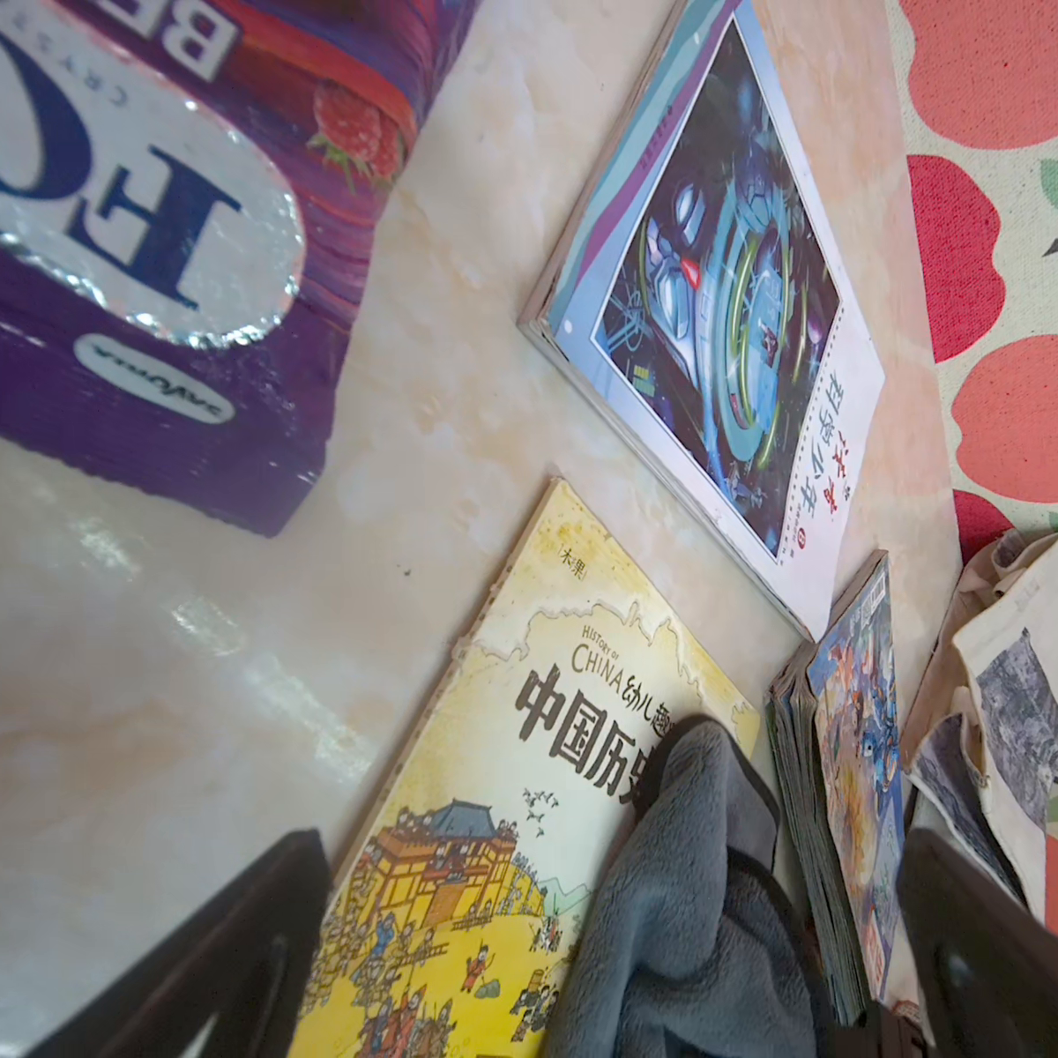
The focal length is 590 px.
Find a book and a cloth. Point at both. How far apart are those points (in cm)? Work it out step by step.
Book: at (689, 310), depth ≈ 23.8 cm
Cloth: at (689, 975), depth ≈ 20.9 cm
Gap across the image ≈ 22.9 cm
Depth gap = 23.8 − 20.9 = 2.9 cm
Distance = √(gap across the image² + depth gap²) = √(22.9² + 2.9²) = 23.1 cm
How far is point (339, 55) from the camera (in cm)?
11.0
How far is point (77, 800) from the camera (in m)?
0.11
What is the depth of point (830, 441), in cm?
35.1
